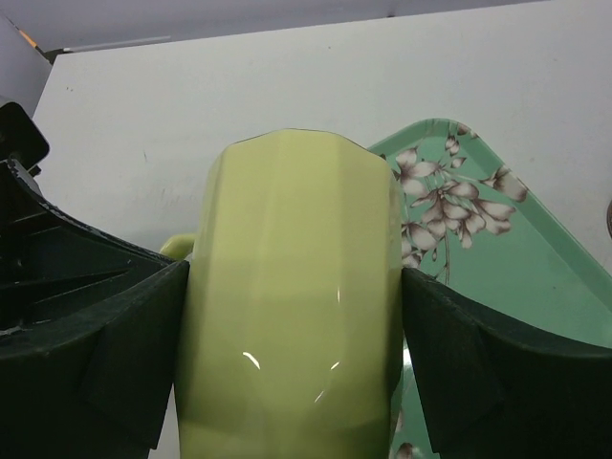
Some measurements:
Query: Which of the yellow-green handle @ (x=177, y=248) or the mug @ (x=290, y=363) has the larger y coordinate if y increases downward in the image? Format: JSON
Result: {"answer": "the mug"}
Query: A point further along the ray from the mug @ (x=290, y=363) past the yellow-green handle @ (x=177, y=248) lies on which side of the yellow-green handle @ (x=177, y=248), right or left? Format: JSON
Result: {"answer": "left"}
Query: Measuring how far the yellow-green handle @ (x=177, y=248) is from the mug @ (x=290, y=363), with the tape's end hooked on the mug @ (x=290, y=363), which way does the tape run across the photo: right or left? Format: JSON
Result: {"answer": "left"}
Query: Pulled directly away from the camera, would the yellow-green handle @ (x=177, y=248) lead the way ahead of the mug @ (x=290, y=363)? Format: JSON
Result: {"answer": "yes"}
Query: Is the green tray @ (x=479, y=233) neither right of the centre nor in the exact middle of the photo? Format: JSON
Result: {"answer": "no"}
